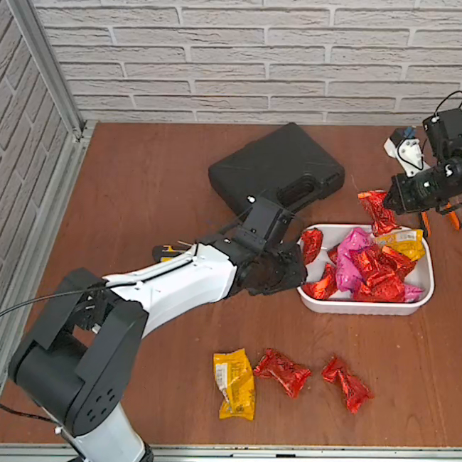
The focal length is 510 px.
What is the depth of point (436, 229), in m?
1.052
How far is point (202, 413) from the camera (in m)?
0.830
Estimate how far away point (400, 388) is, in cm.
85.7
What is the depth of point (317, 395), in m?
0.846
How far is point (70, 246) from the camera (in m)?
1.028
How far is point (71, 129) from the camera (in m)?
1.240
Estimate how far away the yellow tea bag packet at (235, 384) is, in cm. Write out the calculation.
Real size ≈ 10.5 cm
Edges: (230, 349), (240, 418)
Size in the image = √((240 − 230)² + (418 − 349)²) = 70 px
Distance = focal length × real size / size in the image = 510 × 10.5 / 70 = 76.5 cm
